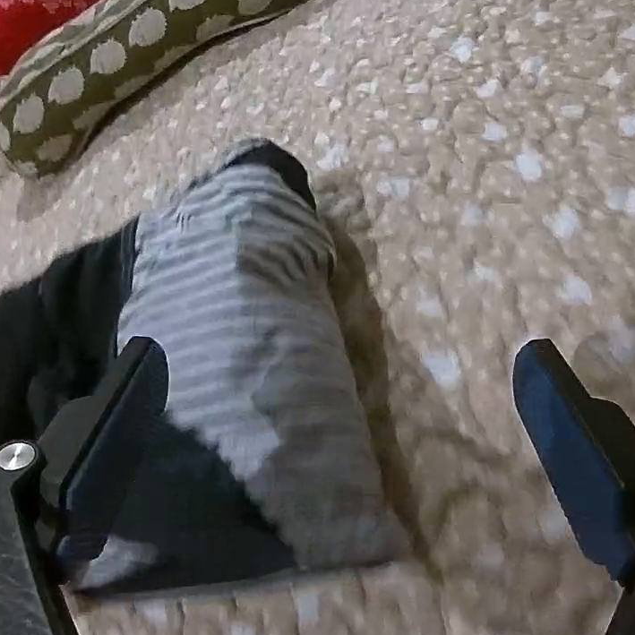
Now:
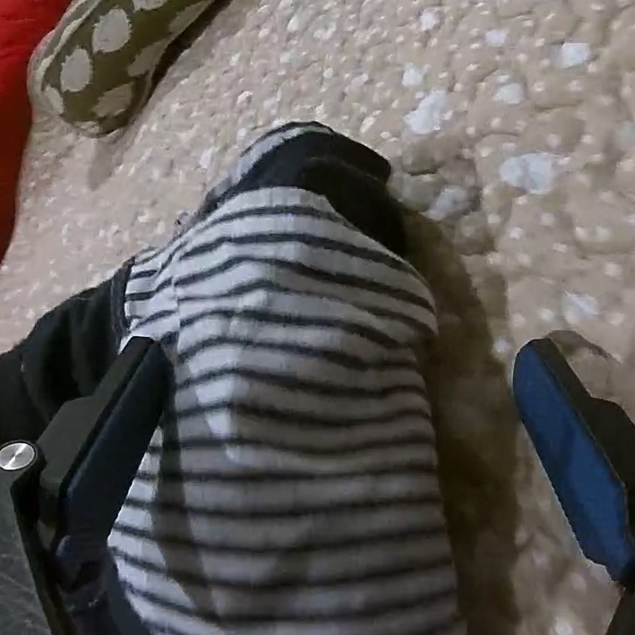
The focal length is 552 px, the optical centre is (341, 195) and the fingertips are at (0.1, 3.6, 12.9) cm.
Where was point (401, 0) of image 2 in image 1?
[316, 90]
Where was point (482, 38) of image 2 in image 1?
[371, 115]
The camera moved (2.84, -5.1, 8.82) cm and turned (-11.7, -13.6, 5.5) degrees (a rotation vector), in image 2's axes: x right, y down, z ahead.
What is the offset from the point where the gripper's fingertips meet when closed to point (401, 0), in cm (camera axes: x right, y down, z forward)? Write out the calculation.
In image 1: (316, 90)
Lens distortion: too large to triangulate
Estimated depth ≈ 24.0 cm
Right of the camera ≈ 2.8 cm
Down from the camera ≈ -8.9 cm
Offset = (right, down, depth) - fingertips = (2.8, -8.9, 24.0) - (0.1, 3.6, 12.9) = (2.7, -12.5, 11.1) cm
Between the fingers? no
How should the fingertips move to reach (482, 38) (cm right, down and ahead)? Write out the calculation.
In image 1: (371, 115)
Lens distortion: too large to triangulate
Estimated depth ≈ 18.2 cm
Right of the camera ≈ 4.9 cm
Down from the camera ≈ -5.5 cm
Offset = (right, down, depth) - fingertips = (4.9, -5.5, 18.2) - (0.1, 3.6, 12.9) = (4.8, -9.1, 5.3) cm
Between the fingers? no
